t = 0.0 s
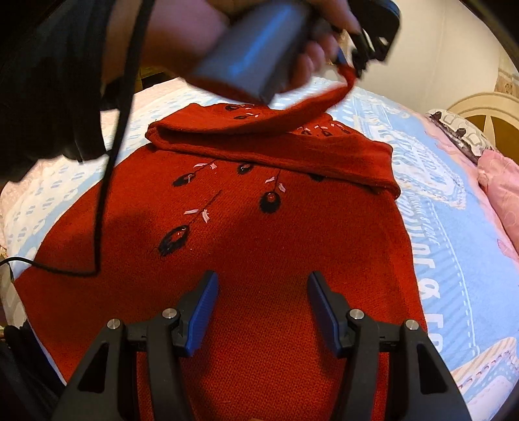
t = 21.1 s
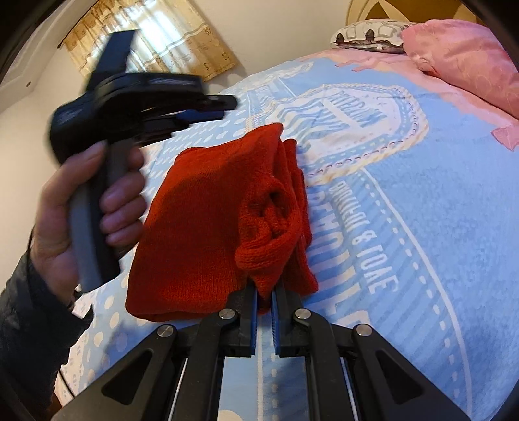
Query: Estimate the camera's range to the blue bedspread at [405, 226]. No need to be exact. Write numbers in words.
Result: eleven centimetres
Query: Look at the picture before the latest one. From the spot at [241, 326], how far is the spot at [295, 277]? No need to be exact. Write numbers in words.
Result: five centimetres
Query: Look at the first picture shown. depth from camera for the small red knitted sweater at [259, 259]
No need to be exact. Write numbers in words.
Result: thirteen centimetres
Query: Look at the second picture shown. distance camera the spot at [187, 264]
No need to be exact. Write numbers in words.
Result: fourteen centimetres
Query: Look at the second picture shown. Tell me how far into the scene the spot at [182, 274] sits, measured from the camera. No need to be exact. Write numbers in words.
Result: fourteen centimetres
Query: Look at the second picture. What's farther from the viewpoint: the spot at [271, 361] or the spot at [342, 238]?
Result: the spot at [342, 238]
